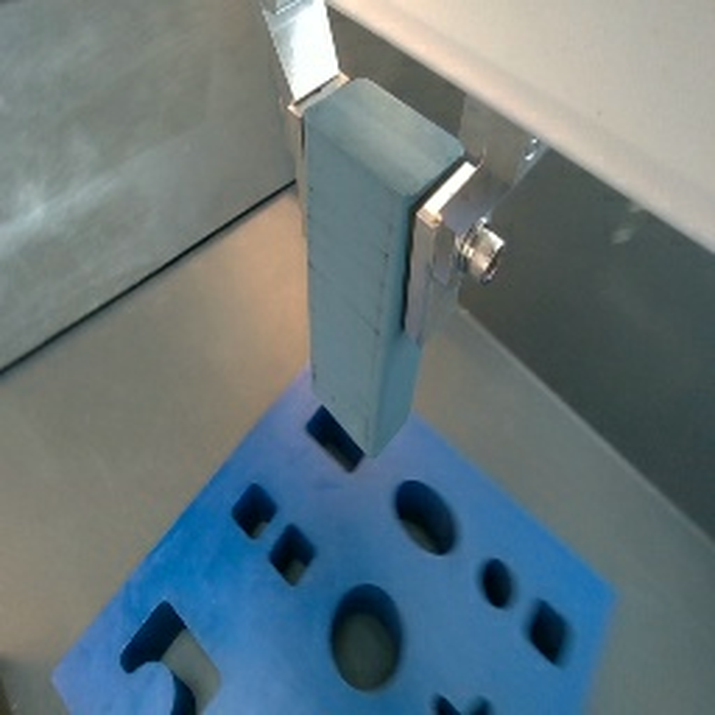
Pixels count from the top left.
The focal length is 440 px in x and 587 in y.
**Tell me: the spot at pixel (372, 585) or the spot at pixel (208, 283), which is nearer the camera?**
Should be the spot at pixel (372, 585).

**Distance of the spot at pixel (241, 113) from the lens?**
Somewhere near 479 mm.

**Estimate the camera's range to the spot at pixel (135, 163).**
It's 423 mm away.

